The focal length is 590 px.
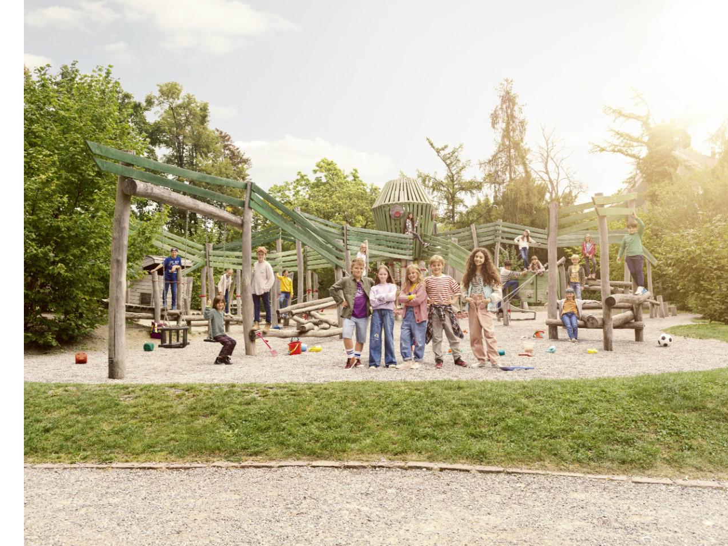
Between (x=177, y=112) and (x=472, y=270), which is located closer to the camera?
(x=472, y=270)

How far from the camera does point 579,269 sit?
9.50 meters

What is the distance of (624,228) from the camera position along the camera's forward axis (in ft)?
28.7

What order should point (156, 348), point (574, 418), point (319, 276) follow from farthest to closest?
point (319, 276), point (156, 348), point (574, 418)

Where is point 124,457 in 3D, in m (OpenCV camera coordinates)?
(-1.58, 1.22, 3.94)

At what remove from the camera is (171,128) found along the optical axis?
8.59m

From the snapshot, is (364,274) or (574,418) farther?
(364,274)

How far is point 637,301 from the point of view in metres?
6.93

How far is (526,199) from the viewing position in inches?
282

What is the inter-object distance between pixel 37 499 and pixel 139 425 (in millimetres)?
910

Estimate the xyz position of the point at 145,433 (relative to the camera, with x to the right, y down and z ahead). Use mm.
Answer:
(-1543, 1132, 4219)

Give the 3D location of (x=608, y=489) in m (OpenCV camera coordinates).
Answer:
(1.40, 1.24, 3.29)

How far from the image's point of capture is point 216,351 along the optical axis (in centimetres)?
788

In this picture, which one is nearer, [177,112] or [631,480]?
[631,480]

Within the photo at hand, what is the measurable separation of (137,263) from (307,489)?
6.27 m

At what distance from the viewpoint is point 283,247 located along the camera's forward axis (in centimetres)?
1315

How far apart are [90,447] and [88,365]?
9.08 feet

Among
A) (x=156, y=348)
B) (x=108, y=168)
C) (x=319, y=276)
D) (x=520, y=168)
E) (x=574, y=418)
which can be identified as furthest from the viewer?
(x=319, y=276)

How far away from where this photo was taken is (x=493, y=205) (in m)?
7.17

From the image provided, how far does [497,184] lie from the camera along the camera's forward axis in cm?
676

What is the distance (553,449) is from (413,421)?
97 cm

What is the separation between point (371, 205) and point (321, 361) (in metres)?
5.13

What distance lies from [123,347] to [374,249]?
479cm
